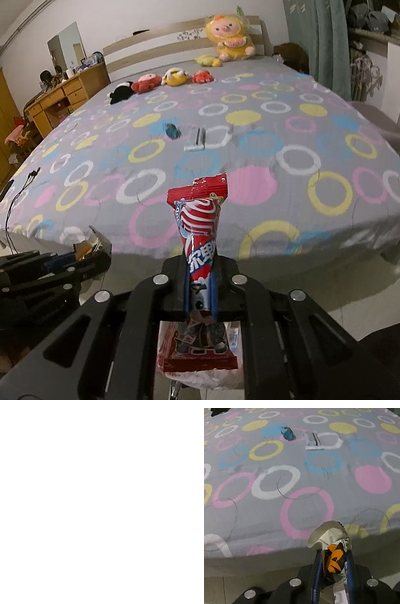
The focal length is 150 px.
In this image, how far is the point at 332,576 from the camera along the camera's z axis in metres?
0.10

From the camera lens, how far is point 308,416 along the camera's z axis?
57.2cm

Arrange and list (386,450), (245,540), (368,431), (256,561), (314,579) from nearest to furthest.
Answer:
1. (314,579)
2. (245,540)
3. (256,561)
4. (386,450)
5. (368,431)

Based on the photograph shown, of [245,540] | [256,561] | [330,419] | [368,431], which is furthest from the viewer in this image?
[330,419]

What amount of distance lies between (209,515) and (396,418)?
995mm

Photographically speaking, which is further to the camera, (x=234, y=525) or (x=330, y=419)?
(x=330, y=419)

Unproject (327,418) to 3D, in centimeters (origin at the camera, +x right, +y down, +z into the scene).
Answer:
(9.2, -38.3, 55.8)

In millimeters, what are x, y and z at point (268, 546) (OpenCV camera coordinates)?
(-60, 69, 247)

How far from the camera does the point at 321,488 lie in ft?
0.98

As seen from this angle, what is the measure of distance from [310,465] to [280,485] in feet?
0.31

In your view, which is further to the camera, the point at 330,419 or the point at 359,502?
the point at 330,419

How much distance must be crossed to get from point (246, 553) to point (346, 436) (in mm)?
448

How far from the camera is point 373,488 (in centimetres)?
29.9

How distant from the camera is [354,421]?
550 mm

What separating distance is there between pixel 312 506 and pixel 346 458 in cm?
18.6

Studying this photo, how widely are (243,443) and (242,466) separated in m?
0.14

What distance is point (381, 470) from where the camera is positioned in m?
0.34

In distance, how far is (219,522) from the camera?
26.1 cm

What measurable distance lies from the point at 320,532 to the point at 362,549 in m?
0.24

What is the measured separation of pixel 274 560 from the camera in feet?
0.92

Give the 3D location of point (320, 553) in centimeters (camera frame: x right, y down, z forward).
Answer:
(1.3, 3.5, 10.5)

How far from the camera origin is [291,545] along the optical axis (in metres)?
0.25
